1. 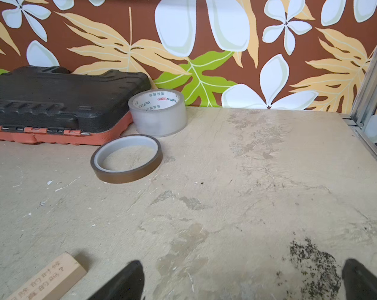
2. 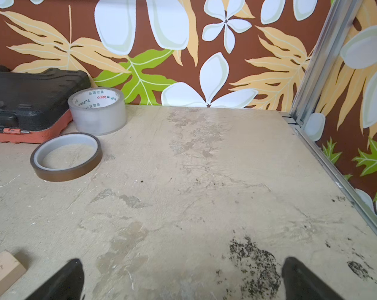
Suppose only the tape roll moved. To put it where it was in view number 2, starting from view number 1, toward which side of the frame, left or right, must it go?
left
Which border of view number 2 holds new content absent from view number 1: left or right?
right
